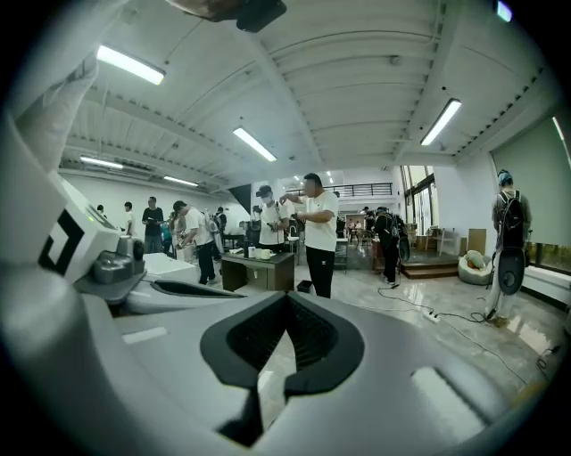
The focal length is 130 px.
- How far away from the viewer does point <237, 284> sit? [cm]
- Approx. 173.1 cm
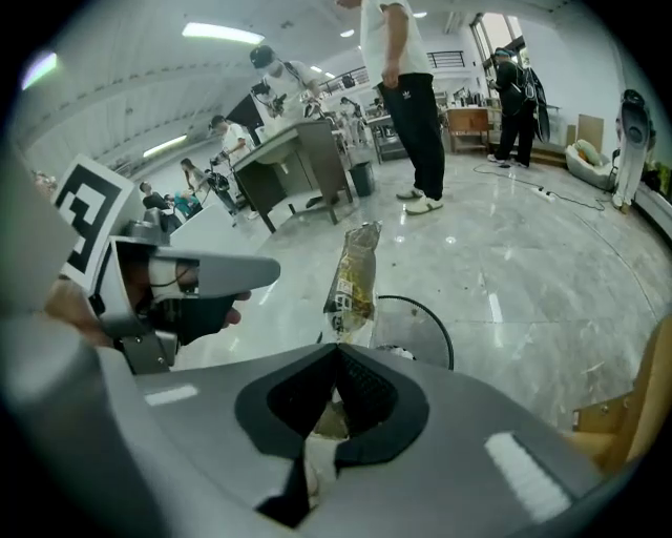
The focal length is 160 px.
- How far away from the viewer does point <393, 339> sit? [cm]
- Approx. 49.0 cm
